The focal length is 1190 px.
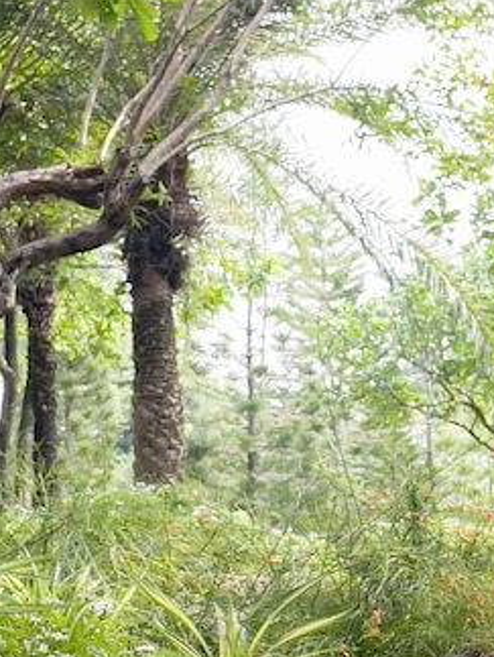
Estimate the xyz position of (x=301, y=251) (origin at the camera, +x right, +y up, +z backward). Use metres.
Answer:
(0.49, 0.68, -10.60)

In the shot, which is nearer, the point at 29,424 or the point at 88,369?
the point at 29,424

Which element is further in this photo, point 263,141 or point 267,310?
point 267,310

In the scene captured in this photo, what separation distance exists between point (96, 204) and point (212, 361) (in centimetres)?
994

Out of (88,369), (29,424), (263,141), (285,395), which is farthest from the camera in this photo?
(88,369)

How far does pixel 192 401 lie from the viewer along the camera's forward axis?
19982 mm

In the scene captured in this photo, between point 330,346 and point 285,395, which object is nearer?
point 330,346

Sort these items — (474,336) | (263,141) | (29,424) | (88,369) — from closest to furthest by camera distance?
(474,336)
(263,141)
(29,424)
(88,369)

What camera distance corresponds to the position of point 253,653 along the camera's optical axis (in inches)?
137

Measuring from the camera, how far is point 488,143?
32.9 ft

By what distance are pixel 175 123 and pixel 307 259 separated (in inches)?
65.2

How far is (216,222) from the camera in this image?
467 inches

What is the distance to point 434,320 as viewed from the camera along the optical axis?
9.78m

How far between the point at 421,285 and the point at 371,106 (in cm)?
169

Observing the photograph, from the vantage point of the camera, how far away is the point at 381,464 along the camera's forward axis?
486cm

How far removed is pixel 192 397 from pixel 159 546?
15.3 metres

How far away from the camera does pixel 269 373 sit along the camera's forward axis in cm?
1732

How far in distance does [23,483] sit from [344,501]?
168 centimetres

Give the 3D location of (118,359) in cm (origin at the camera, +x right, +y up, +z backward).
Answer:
(-167, -40, -1563)

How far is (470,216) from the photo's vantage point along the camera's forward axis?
9.94 m

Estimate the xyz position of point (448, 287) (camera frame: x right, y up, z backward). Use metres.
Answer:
(1.51, 0.30, -8.93)

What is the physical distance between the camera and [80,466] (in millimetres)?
5464

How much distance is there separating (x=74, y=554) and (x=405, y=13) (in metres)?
7.41
